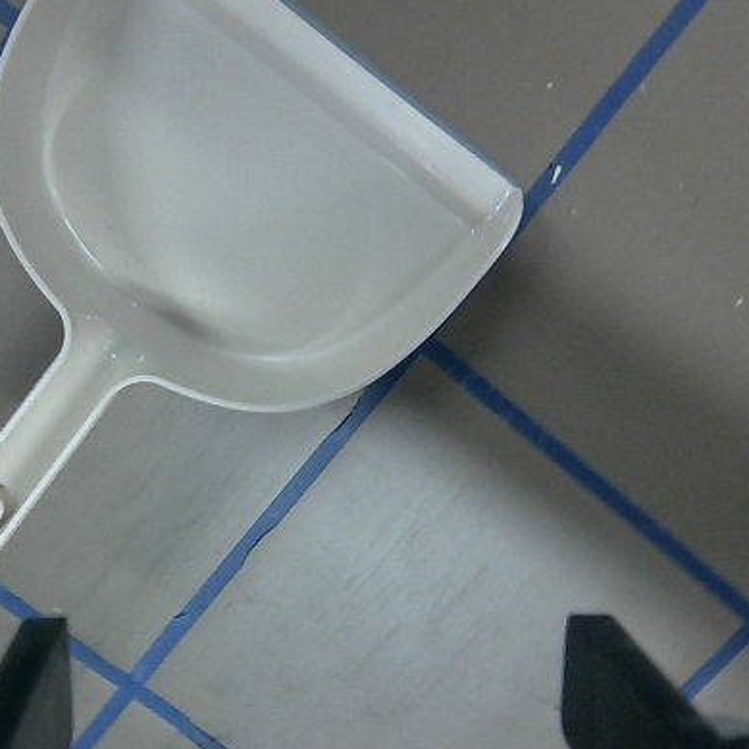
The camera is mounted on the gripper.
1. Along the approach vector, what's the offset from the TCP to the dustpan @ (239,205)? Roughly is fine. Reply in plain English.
290 millimetres from the fingertips.
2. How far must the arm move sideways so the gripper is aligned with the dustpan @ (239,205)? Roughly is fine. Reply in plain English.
Around 25 millimetres to the left.
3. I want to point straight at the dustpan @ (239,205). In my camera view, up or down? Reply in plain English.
Shift up, then it points at the dustpan @ (239,205).
